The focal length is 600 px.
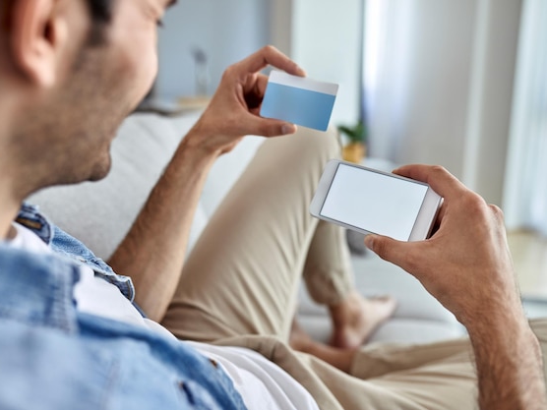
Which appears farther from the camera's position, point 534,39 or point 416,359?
point 534,39

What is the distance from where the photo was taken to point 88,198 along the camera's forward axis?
988mm

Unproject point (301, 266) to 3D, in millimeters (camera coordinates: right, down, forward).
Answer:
(49, 107, 1036)

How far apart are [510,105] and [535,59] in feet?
0.76

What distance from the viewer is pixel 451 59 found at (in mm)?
2922

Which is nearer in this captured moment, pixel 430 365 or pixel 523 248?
pixel 430 365

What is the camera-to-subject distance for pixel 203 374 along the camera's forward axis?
1.71ft

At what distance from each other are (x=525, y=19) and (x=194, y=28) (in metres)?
2.29

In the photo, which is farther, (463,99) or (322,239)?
(463,99)

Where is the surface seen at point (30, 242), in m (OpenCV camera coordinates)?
(-0.23, 0.03, 0.55)

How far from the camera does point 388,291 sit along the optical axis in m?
1.50

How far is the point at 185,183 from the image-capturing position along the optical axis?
89cm

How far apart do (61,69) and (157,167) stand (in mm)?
757

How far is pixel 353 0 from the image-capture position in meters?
3.43

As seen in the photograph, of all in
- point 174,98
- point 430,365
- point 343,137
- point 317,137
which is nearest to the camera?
point 430,365

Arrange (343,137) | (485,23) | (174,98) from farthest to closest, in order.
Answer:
(174,98)
(343,137)
(485,23)

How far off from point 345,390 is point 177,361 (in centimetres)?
29

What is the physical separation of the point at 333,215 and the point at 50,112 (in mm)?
447

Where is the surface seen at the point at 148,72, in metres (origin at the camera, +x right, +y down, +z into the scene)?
(-0.11, -0.12, 0.52)

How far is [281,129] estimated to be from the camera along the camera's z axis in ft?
2.74

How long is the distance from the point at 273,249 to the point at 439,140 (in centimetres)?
233

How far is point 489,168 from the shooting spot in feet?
9.52

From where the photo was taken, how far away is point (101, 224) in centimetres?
98
